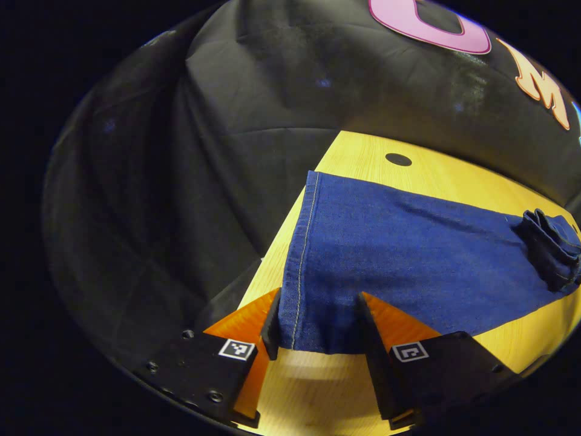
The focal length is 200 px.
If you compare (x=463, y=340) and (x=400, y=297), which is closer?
(x=463, y=340)

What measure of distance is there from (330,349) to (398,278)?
0.263 feet

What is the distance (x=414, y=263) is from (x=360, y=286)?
2.16 inches

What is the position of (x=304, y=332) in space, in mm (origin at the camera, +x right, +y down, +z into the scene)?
(5, 79, 99)

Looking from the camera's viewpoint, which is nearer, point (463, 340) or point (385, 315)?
point (463, 340)

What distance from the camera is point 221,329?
78mm

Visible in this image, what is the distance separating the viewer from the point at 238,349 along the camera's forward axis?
0.060 metres

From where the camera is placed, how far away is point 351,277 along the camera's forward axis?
0.134 meters

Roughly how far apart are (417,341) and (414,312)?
63 millimetres

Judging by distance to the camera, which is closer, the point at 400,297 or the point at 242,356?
the point at 242,356

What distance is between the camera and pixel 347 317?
0.347 ft

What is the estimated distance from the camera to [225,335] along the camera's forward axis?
0.238 feet

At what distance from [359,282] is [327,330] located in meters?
0.049

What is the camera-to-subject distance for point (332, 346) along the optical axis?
0.307ft

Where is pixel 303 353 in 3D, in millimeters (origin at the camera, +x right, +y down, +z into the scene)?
(3, 97, 94)

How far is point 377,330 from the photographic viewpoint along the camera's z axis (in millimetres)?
71

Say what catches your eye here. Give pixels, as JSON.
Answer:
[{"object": "cuffs", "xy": [301, 266]}, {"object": "wooden table", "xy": [422, 175]}]

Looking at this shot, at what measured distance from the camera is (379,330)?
0.232 ft
